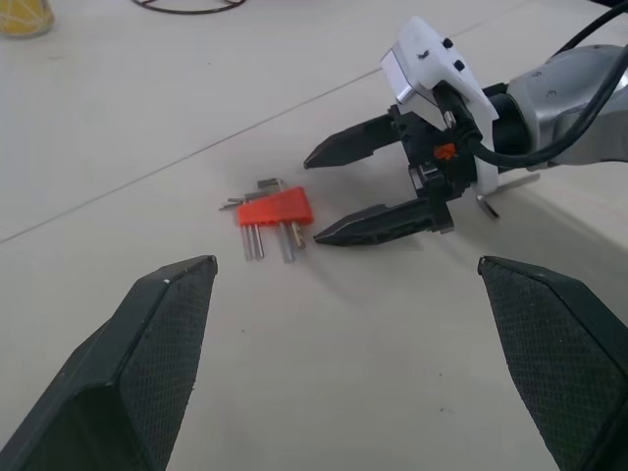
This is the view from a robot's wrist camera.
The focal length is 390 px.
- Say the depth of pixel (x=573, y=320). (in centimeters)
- Roughly 6.7 centimeters from the viewpoint.
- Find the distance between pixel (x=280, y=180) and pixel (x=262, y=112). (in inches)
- Close to 3.6 inches.
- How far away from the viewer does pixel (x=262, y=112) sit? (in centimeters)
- It's roughly 33.8 centimeters from the lens.
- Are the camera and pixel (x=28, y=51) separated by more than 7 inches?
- yes
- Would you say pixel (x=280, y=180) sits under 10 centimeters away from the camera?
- no
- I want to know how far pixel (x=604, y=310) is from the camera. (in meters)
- Somewhere near 0.068 meters.
